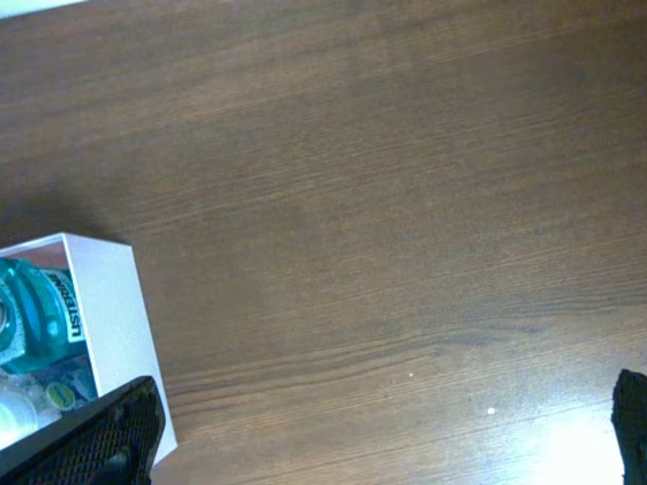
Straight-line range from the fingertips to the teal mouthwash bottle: 29 cm.
